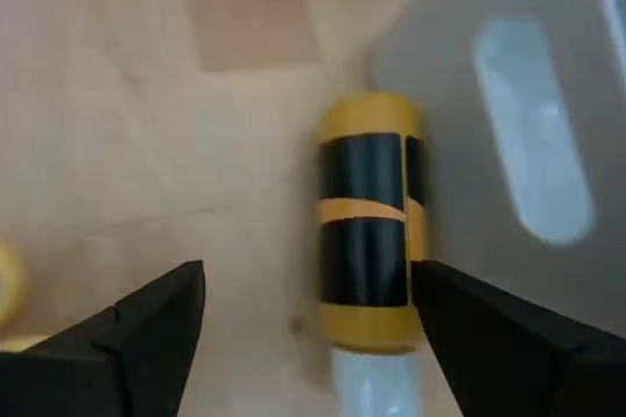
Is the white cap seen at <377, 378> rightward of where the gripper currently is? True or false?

true

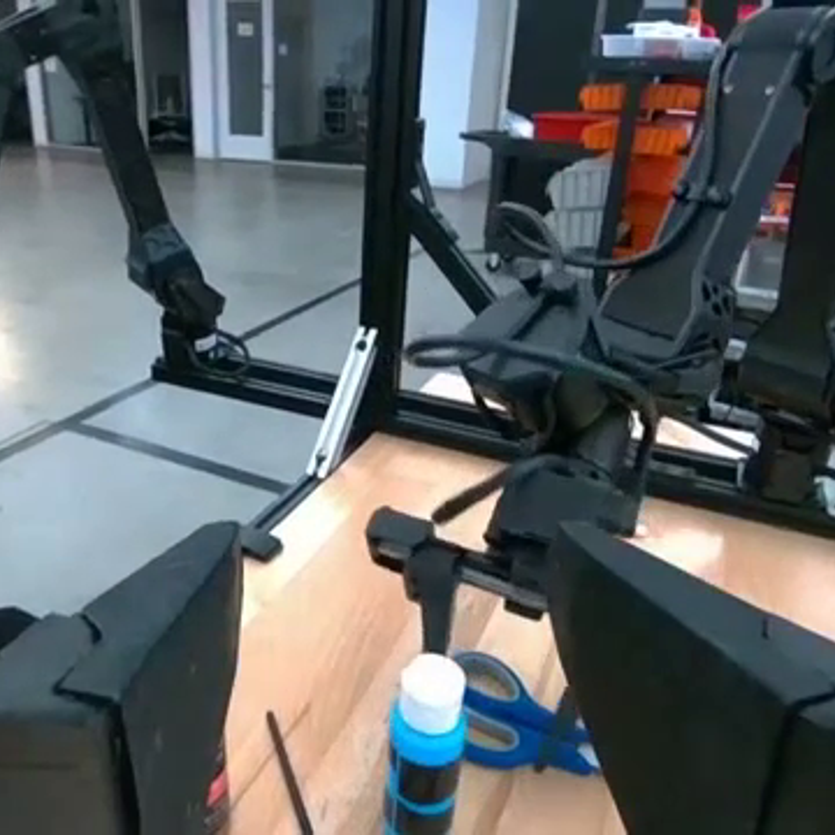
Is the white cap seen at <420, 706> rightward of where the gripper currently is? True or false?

true

